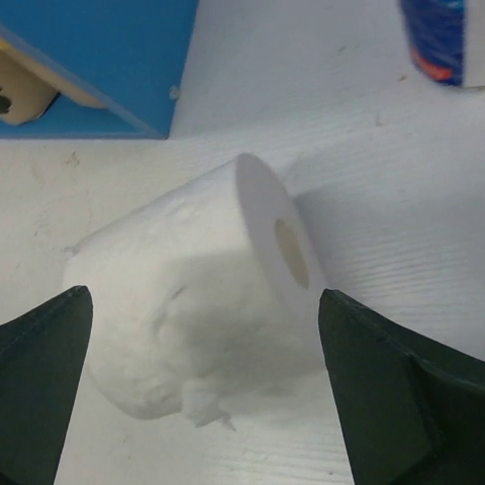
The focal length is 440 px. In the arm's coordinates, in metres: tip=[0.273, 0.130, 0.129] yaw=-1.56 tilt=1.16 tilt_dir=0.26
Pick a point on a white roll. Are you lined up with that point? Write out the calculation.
White roll: at (199, 272)
Where the gripper would land if lowered straight down: (239, 301)
Offset right in the picture ≈ -0.015 m
Offset up in the picture ≈ 0.012 m
Picture right, in the arm's axes = (cos(yaw), sin(yaw)) = (cos(-1.56), sin(-1.56)) = (0.011, -1.000)
Picture up, in the arm's axes = (-sin(yaw), cos(yaw)) = (1.000, 0.011)
Move = offset right · picture right + offset up · picture up = -0.015 · (0.011, -1.000) + 0.012 · (1.000, 0.011) = (0.012, 0.015) m
New position = tip + move = (0.273, 0.130) + (0.012, 0.015) = (0.285, 0.145) m
Distance to move = √(0.012² + 0.015²) = 0.019 m
Lined up (within 0.02 m)? 0.019 < 0.02, so yes
